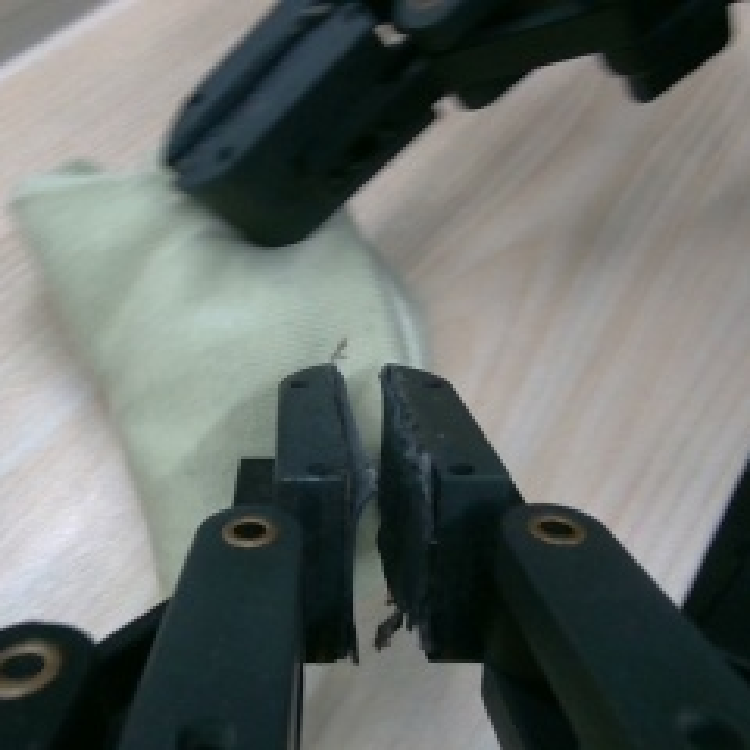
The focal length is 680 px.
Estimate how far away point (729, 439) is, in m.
0.144
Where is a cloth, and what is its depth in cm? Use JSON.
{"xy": [201, 314], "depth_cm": 10.1}
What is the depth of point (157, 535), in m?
0.108
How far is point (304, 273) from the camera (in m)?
0.103
